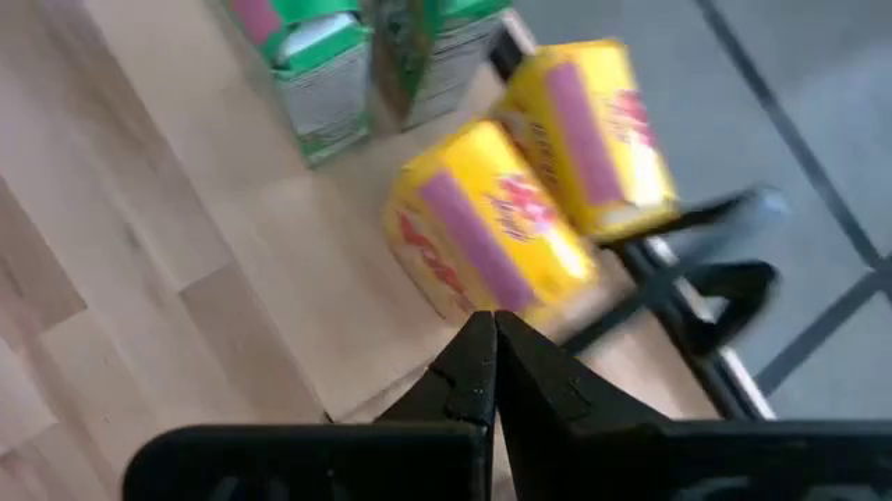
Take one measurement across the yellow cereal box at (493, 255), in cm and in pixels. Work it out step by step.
True span ≈ 7.0 cm
Edges: (421, 155), (541, 321)
Apparent span = √((541 − 421)² + (321 − 155)²) = 205 px
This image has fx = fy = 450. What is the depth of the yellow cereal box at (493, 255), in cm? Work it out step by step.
Distance from the camera = focal length × true span / apparent span = 450 × 7.0 / 205 = 15.4 cm
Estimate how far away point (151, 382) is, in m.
0.274
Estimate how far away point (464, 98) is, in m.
0.296
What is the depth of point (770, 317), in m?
1.425
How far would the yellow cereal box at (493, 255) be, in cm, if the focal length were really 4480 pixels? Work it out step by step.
Distance from the camera = focal length × true span / apparent span = 4480 × 7.0 / 205 = 153.0 cm
